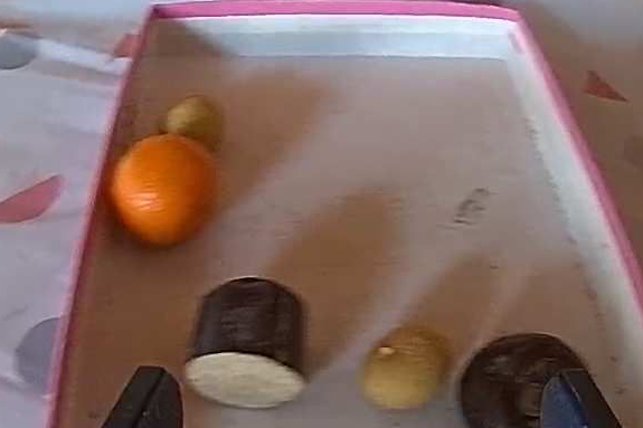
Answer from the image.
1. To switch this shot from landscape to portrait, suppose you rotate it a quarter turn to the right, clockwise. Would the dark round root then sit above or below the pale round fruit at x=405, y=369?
Below.
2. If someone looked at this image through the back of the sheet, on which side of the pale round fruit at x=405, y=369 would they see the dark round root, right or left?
Left.
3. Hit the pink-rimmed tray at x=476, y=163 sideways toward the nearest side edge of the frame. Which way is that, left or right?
Right.
